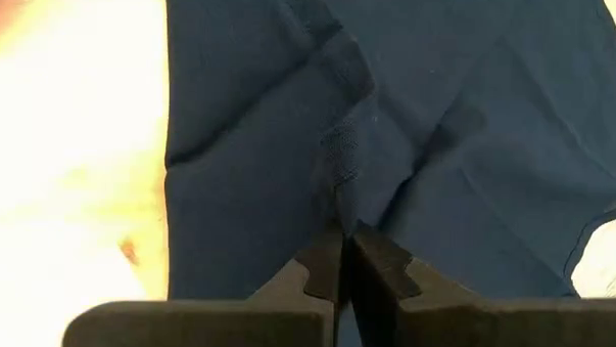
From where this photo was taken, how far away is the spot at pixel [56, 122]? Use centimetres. 14.0 centimetres
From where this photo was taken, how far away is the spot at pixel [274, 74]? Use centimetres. 17.1 centimetres
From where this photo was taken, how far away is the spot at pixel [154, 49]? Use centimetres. 15.2 centimetres
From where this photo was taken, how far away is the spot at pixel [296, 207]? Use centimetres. 17.1 centimetres
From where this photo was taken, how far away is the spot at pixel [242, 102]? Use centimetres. 16.8 centimetres
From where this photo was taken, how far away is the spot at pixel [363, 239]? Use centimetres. 8.5 centimetres
